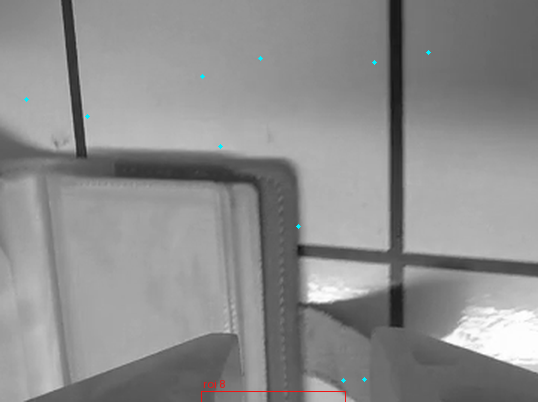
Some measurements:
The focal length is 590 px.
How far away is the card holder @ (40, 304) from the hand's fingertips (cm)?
14.1 centimeters
